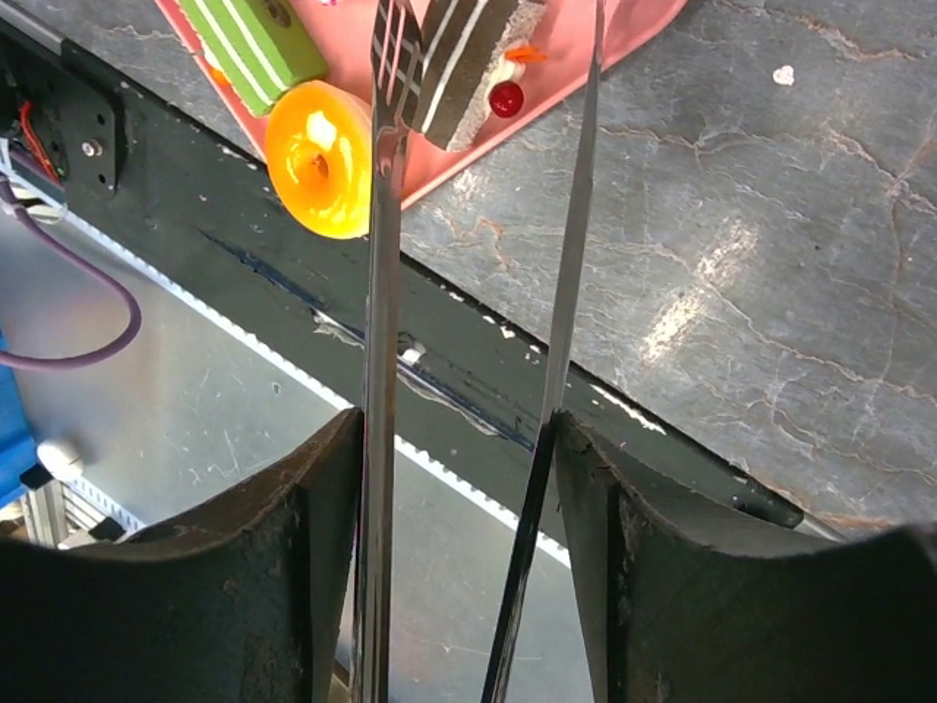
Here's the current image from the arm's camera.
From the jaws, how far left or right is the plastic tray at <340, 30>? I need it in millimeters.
52 millimeters to the left
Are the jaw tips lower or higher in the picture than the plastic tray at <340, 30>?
lower
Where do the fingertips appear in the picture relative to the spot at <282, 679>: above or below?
above
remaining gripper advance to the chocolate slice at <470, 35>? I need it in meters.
0.144 meters
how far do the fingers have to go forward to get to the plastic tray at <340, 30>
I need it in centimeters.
19.7 centimeters
